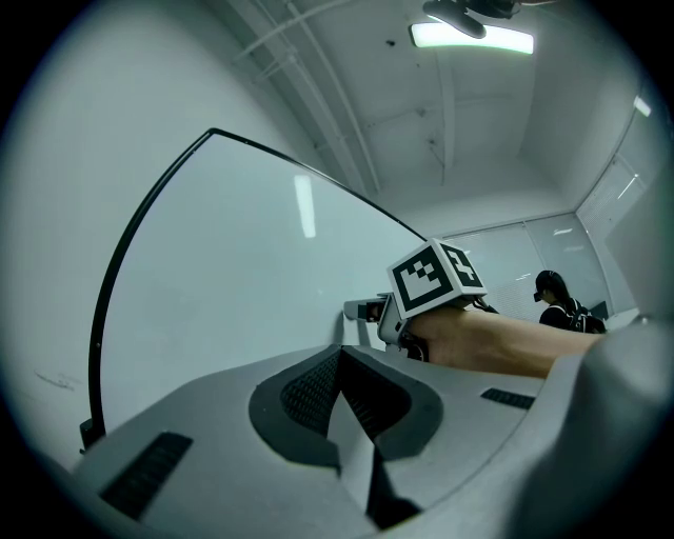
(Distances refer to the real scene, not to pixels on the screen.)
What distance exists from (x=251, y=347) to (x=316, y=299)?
12.2 cm

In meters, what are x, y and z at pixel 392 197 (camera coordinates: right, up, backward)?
(0.854, 1.118, -2.322)

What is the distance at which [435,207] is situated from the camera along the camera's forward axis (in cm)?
195.9

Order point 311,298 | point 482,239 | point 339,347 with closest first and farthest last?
point 339,347 < point 311,298 < point 482,239

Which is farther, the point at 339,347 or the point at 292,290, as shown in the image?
the point at 292,290

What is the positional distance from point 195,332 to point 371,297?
308mm

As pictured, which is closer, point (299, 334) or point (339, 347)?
point (339, 347)

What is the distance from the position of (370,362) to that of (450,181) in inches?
112.76

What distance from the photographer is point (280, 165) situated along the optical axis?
318 millimetres

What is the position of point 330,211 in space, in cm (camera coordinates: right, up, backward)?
(-1.9, 13.3, -35.7)

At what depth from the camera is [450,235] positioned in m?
1.760

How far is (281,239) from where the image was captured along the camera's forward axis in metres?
0.259

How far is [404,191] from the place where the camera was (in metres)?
2.253

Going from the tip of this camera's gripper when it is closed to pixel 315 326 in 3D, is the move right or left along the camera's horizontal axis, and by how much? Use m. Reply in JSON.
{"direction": "left", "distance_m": 0.044}

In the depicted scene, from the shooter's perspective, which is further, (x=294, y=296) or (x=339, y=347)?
(x=294, y=296)

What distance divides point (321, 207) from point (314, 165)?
1.751 m

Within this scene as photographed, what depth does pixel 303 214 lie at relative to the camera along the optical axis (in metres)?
0.308

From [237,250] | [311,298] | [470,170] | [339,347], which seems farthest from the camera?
[470,170]

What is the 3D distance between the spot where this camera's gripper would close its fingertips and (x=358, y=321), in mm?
192

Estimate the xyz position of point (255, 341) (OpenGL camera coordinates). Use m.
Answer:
(-0.108, -0.096, -0.182)

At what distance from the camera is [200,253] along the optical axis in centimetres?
17.6

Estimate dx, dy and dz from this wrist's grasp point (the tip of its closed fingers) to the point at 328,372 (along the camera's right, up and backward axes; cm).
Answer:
(-1.4, -1.1, 2.2)

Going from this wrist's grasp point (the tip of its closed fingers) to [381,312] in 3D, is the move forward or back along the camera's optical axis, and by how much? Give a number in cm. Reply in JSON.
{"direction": "forward", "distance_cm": 8.9}

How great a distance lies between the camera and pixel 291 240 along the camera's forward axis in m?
0.270

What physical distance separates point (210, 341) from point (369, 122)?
2.424 meters

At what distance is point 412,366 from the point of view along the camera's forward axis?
7.2 centimetres

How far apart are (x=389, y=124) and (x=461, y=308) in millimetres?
2413
